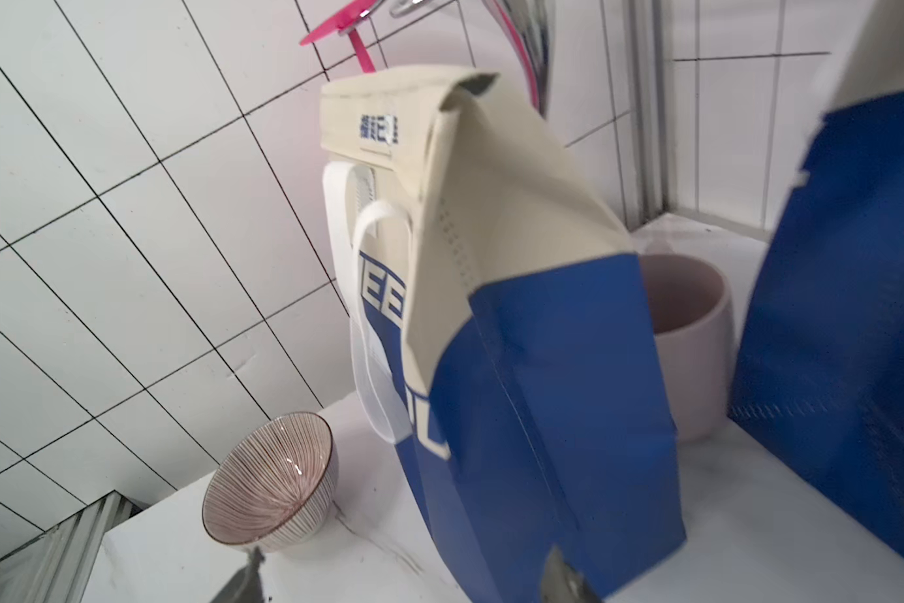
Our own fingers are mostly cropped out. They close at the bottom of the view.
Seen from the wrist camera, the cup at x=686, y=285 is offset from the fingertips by 19.0 cm right.
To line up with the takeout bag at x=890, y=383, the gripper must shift right.
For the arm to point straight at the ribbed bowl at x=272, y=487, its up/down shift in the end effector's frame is 19.7 cm down.
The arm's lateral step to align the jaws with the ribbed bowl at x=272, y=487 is 11.7 cm left.
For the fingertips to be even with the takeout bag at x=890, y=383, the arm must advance 9.7 cm.
